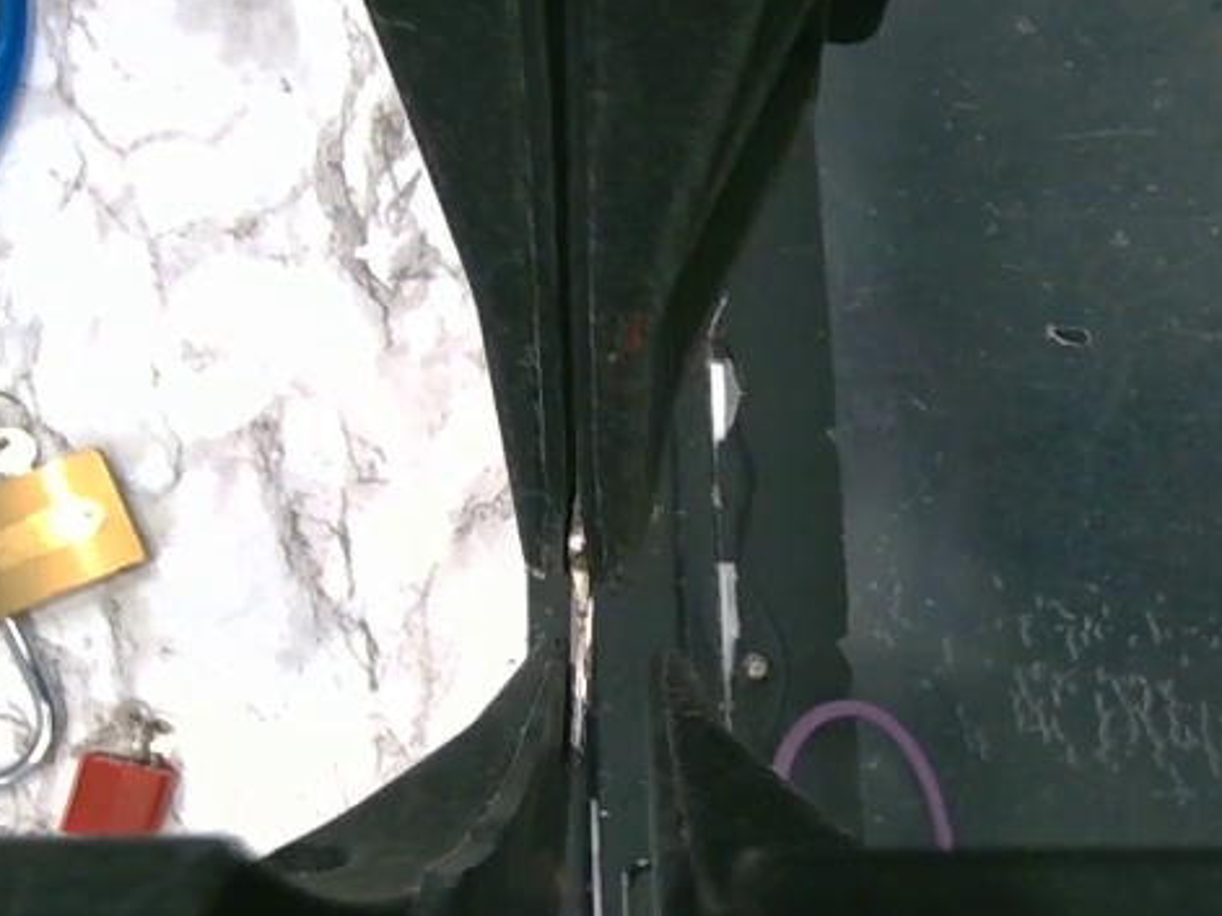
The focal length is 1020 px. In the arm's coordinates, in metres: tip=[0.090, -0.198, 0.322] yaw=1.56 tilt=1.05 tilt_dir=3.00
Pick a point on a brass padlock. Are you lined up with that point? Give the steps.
Brass padlock: at (35, 535)
Spot straight below the gripper: (494, 697)
Gap right in the image ≈ -0.182 m
Gap up in the image ≈ 0.062 m
Image right, in the arm's axes = (cos(yaw), sin(yaw)) = (cos(1.56), sin(1.56)) = (0.011, 1.000)
Image up, in the arm's axes = (-sin(yaw), cos(yaw)) = (-1.000, 0.011)
Move = gap right * image right + gap up * image up = -0.182 * (0.011, 1.000) + 0.062 * (-1.000, 0.011) = (-0.064, -0.181) m
Goal = tip + move = (0.090, -0.198) + (-0.064, -0.181) = (0.026, -0.379) m
Length of the move = sqrt((-0.064)^2 + (-0.181)^2) = 0.192 m
Lined up (within 0.02 m)? 0.192 >= 0.02, so no
